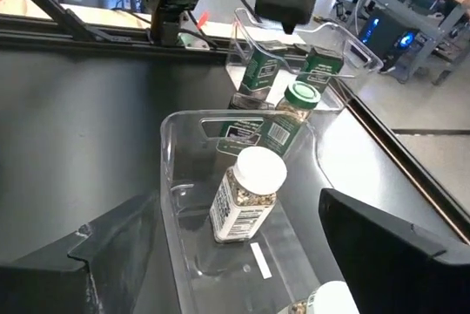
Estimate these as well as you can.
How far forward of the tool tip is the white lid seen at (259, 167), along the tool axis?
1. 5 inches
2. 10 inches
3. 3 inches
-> 1
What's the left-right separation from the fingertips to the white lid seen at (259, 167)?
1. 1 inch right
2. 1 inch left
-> 1
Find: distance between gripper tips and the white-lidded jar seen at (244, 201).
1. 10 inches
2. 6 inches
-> 2
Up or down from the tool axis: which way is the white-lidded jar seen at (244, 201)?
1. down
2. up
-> 1
